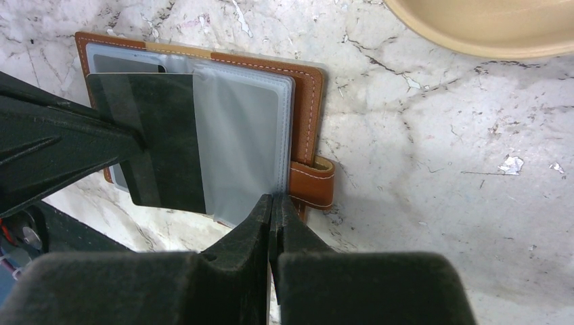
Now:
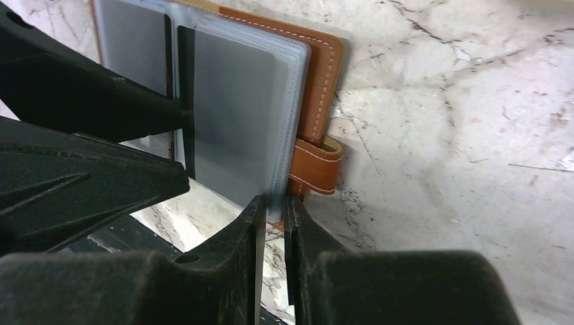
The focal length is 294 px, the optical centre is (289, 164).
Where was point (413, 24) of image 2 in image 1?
[371, 59]
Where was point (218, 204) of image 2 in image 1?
[210, 226]
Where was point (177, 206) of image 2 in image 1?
[169, 231]
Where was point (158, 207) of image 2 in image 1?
[149, 233]
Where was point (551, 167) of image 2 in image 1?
[494, 172]
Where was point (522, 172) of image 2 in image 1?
[472, 178]
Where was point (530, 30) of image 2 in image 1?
[463, 62]
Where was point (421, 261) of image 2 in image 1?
on the gripper
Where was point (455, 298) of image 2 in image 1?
on the gripper
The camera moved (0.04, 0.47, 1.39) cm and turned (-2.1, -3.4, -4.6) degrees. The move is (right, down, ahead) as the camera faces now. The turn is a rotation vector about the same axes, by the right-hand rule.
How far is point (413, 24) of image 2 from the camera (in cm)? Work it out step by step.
Match in image 1: (371, 59)
Lens distortion: small
Without the rotation = (371, 59) rotated by (2.1, 3.4, 4.6) degrees = (400, 52)
Disparity in y = 52 - 24 = 28 px
Pixels from centre = 52 - 164 = -112 px
Depth = (focal length * move down - pixels from centre * move ahead) / disparity = (294 * 0.47 - (-112) * 1.39) / 28 = (138.18 - (-155.68)) / 28 = 293.86 / 28 = 10.5 cm
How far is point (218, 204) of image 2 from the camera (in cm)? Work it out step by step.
Match in image 1: (210, 226)
Lens distortion: small
Without the rotation = (210, 226) rotated by (2.1, 3.4, 4.6) degrees = (225, 208)
Disparity in x = 225 - 218 = 7 px, too small to triangulate
Depth ≈ 18.9 cm
